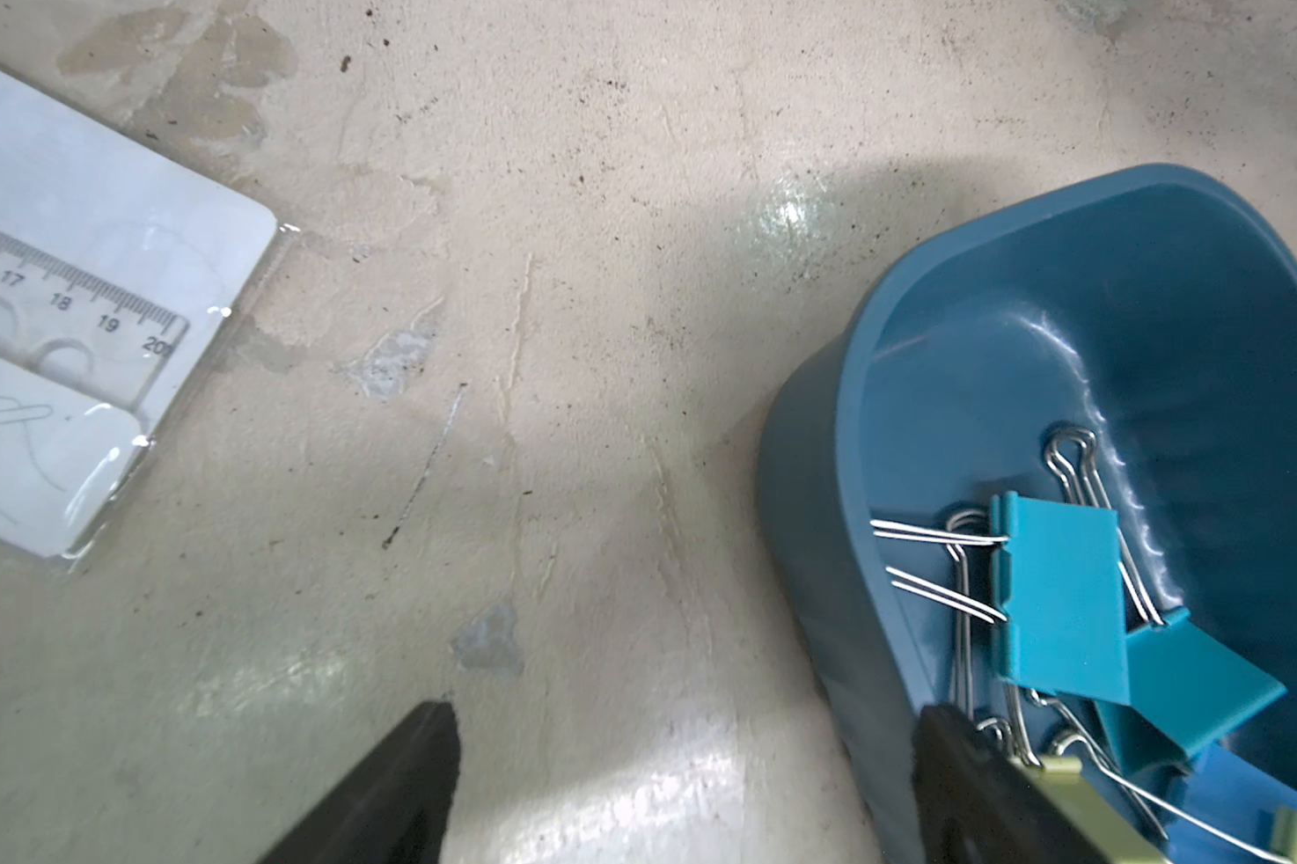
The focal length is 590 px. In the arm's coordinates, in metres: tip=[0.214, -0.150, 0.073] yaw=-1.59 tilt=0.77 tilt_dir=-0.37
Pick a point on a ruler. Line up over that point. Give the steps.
Ruler: at (113, 355)
Where the gripper would land: (628, 670)
Gap right in the picture ≈ -0.112 m
Gap up in the picture ≈ 0.065 m
Picture right, in the arm's axes = (cos(yaw), sin(yaw)) = (cos(-1.59), sin(-1.59)) = (-0.019, -1.000)
Picture up, in the arm's axes = (-sin(yaw), cos(yaw)) = (1.000, -0.019)
Move = gap right × picture right + gap up × picture up = -0.112 × (-0.019, -1.000) + 0.065 × (1.000, -0.019) = (0.067, 0.111) m
New position = tip + move = (0.214, -0.150) + (0.067, 0.111) = (0.281, -0.039) m
Length of the move = √(0.067² + 0.111²) = 0.130 m
Already lined up (within 0.02 m)? 0.130 ≥ 0.02, so no
